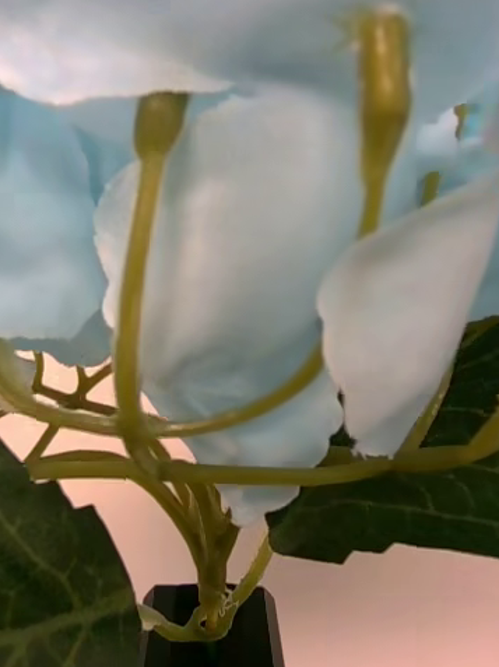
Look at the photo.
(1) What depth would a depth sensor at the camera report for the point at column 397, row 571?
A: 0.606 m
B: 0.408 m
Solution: B: 0.408 m
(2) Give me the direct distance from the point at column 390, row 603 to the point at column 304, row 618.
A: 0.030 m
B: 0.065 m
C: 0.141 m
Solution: B: 0.065 m
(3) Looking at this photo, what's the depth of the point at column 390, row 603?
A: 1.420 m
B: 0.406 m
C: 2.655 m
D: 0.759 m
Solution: B: 0.406 m
